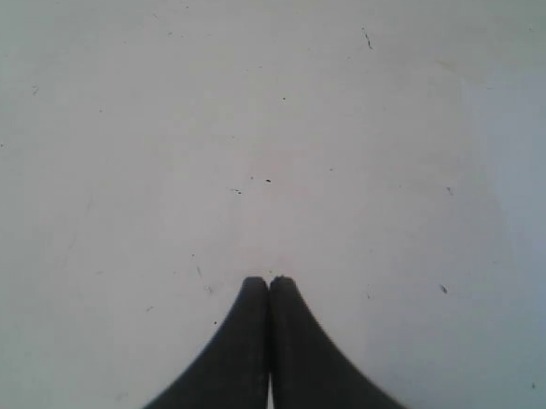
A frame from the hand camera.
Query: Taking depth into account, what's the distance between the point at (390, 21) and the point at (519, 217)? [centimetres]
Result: around 26.1 centimetres
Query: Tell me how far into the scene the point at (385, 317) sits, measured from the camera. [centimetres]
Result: around 23.4 centimetres
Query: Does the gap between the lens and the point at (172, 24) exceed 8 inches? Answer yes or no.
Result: yes
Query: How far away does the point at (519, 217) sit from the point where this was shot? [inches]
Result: around 10.7 inches
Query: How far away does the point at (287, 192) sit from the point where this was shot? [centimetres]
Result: around 30.0 centimetres
